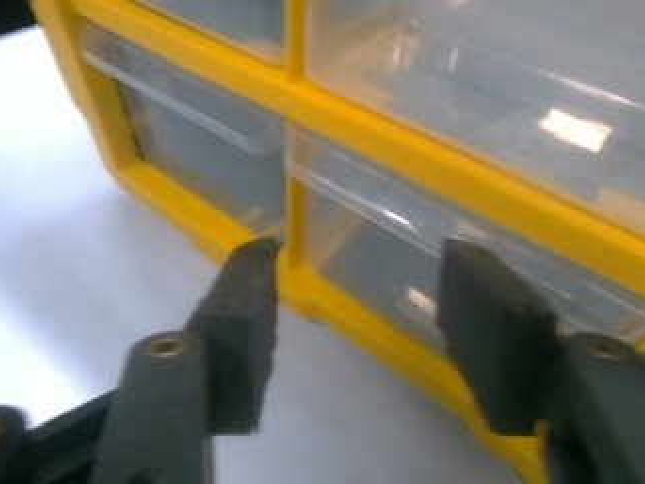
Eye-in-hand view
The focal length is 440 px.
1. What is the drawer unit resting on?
A pale, smooth surface
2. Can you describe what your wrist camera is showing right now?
A yellow-framed unit with clear plastic drawers stands at an angle on a pale, smooth surface. Two dark gripper fingers reach in from the bottom of the view, open in front of the unit. The picture is somewhat blurry, and light glints off the plastic.
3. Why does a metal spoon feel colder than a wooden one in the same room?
Metal conducts heat away from your hand faster than wood does.
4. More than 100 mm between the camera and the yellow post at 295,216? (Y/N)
Y
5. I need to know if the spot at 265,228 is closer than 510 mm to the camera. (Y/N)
Y
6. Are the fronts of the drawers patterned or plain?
Plain and see-through
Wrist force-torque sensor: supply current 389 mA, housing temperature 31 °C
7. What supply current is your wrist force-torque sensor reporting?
389 mA
